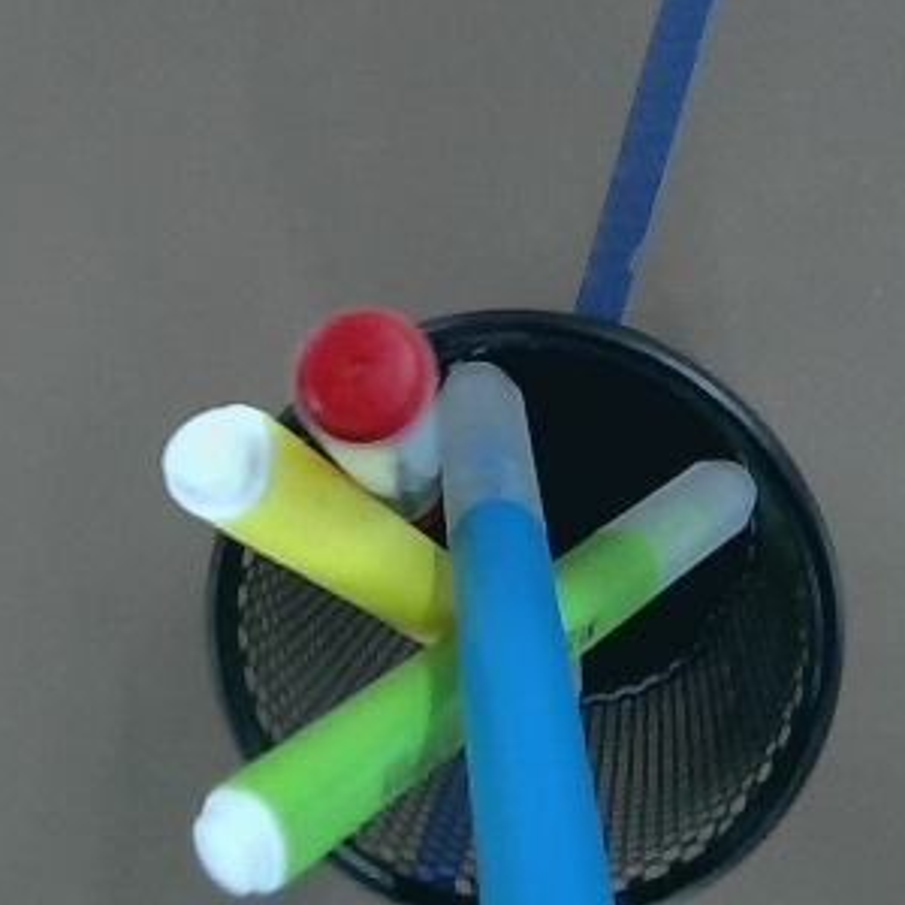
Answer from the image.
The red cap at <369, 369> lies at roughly 15.4 cm from the camera.
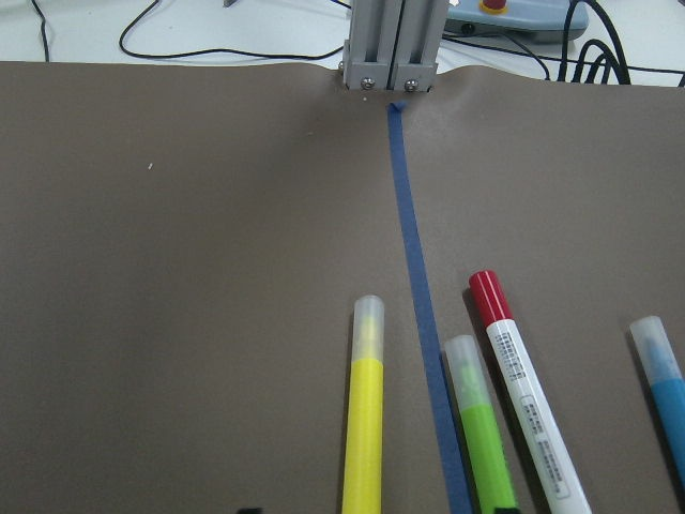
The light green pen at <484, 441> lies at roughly 22.1 cm from the camera.
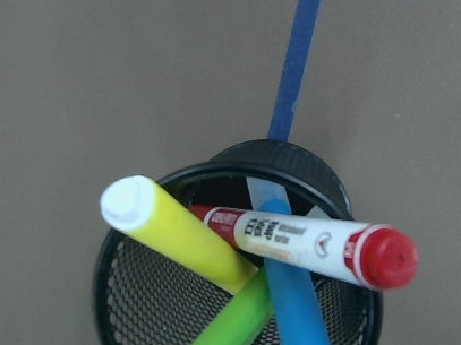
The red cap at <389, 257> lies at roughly 12.1 cm from the camera.
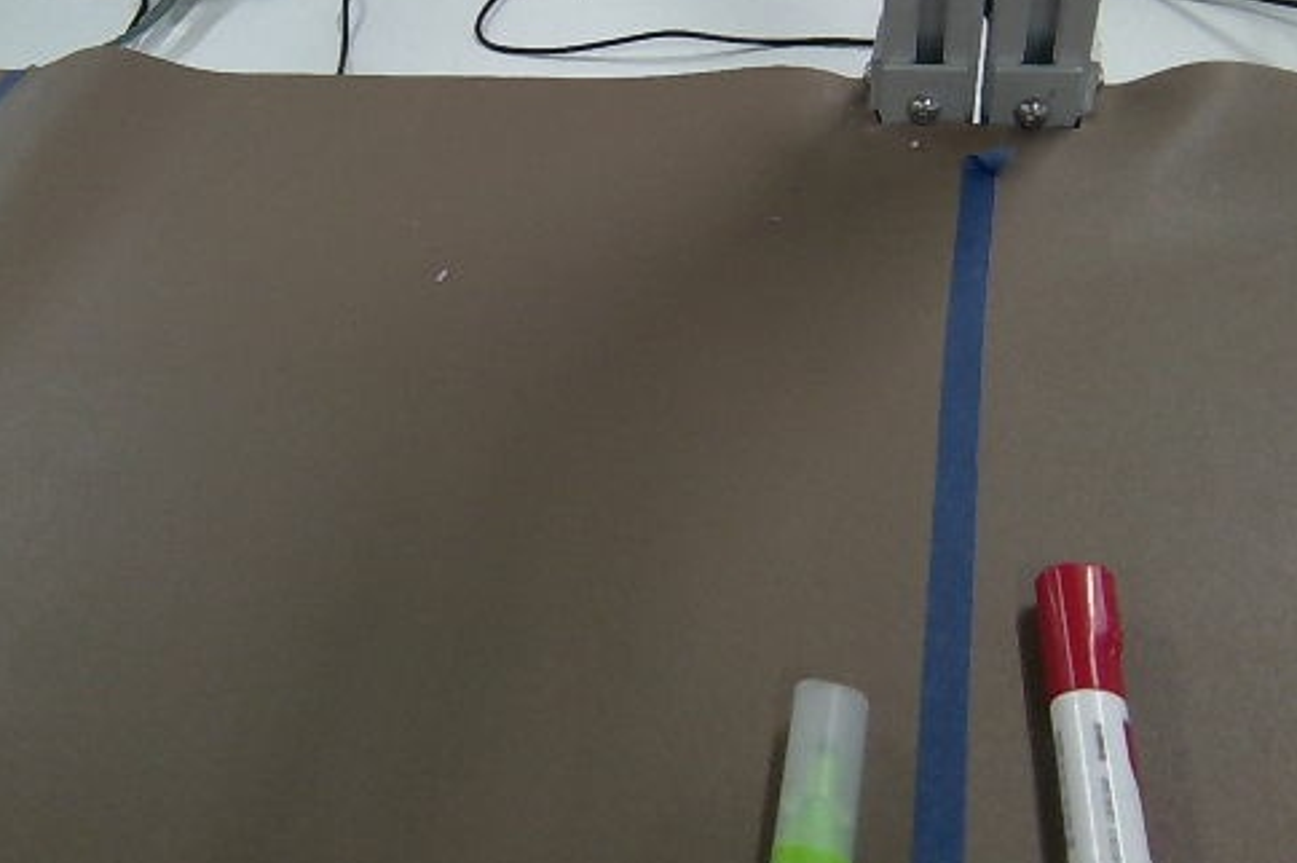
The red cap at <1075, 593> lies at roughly 27.2 cm from the camera.
